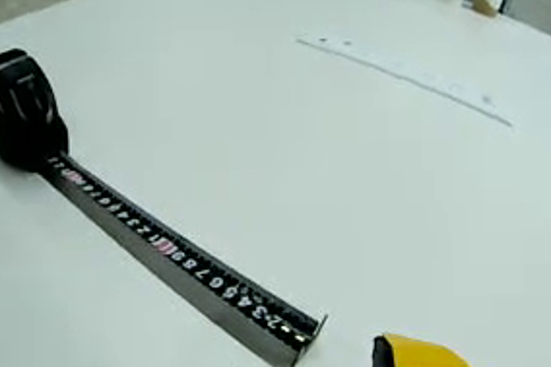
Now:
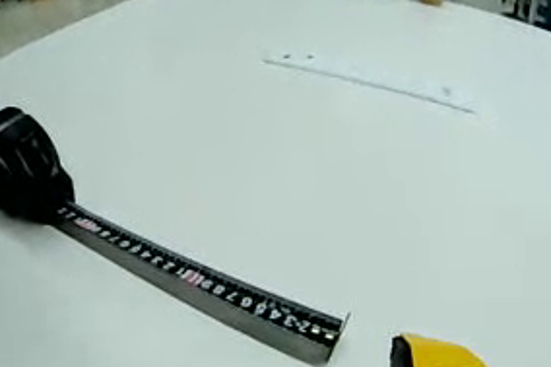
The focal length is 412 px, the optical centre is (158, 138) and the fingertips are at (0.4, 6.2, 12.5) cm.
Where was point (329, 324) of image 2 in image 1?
[303, 325]
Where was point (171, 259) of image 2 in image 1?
[148, 223]
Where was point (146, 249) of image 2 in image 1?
[125, 209]
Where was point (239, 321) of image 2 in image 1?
[207, 305]
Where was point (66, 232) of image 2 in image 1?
[53, 183]
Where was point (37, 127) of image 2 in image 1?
[38, 70]
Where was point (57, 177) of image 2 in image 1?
[52, 125]
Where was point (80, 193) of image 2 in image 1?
[77, 146]
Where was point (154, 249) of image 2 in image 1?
[133, 210]
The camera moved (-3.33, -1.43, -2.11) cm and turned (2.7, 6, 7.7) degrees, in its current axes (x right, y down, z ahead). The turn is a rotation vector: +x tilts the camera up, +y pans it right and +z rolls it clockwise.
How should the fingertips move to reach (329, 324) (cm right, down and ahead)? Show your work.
Same point in image 1: (303, 325)
Lens distortion: too large to triangulate
Depth by eye ≈ 20.8 cm
Right of the camera ≈ 10.0 cm
Down from the camera ≈ 10.9 cm
From the fingertips = (right, down, depth) − fingertips = (10.0, 10.9, 20.8) − (0.4, 6.2, 12.5) = (9.6, 4.7, 8.3) cm
Between the fingers? no
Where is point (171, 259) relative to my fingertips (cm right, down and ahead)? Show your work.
Same point in image 1: (148, 223)
Lens distortion: small
Without the rotation = (148, 223) rotated by (-2.7, -6, -7.7) degrees = (117, 248)
Parallax in x = 117 − 171 = -54 px
Pixels from centre = 117 − 158 = -41 px
Depth = (focal length × move right − pixels from centre × move ahead) ÷ parallax = (412 × (-3.33) − (-41) × (-2.11)) ÷ (-54) = (-1371.96 − 86.51) ÷ (-54) = -1458.47 ÷ (-54) = 27.0 cm
Right of the camera ≈ 0.9 cm
Down from the camera ≈ 8.1 cm
From the fingertips = (right, down, depth) − fingertips = (0.9, 8.1, 27.0) − (0.4, 6.2, 12.5) = (0.5, 1.9, 14.5) cm
Between the fingers? no
